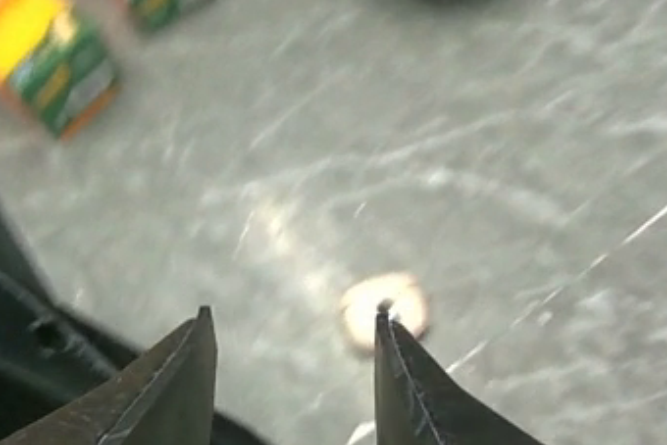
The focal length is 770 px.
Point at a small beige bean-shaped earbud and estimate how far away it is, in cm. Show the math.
Location: (393, 295)
Opposite edges: (343, 323), (423, 298)
Size in the image = sqrt((423 - 343)^2 + (323 - 298)^2) = 84 px
True size ≈ 5.3 cm
Distance = focal length * true size / size in the image = 770 * 5.3 / 84 = 48.6 cm
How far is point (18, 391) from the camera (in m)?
0.21
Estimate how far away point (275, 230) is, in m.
0.54
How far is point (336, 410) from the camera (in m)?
0.49
